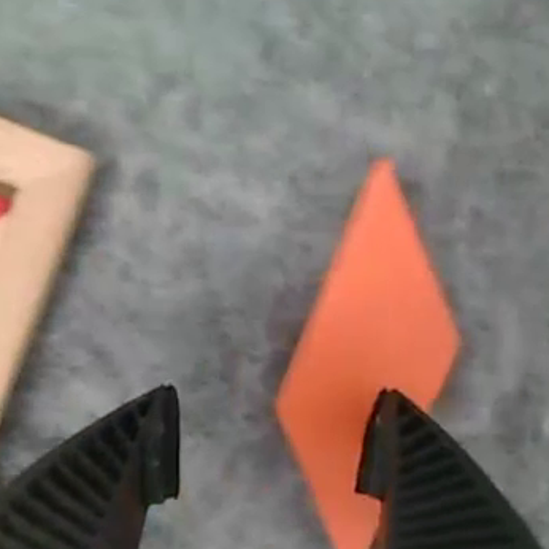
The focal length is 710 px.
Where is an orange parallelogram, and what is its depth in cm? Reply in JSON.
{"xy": [370, 313], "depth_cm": 13.3}
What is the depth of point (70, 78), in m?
0.128
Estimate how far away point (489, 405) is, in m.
0.137
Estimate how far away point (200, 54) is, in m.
0.129
